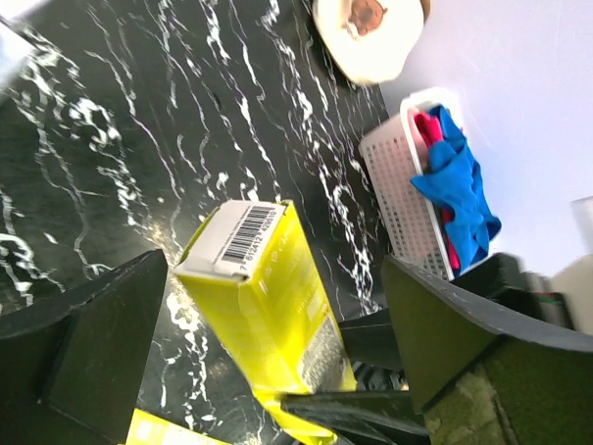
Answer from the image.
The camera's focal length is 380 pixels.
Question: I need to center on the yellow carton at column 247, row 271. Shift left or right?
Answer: Left, I think.

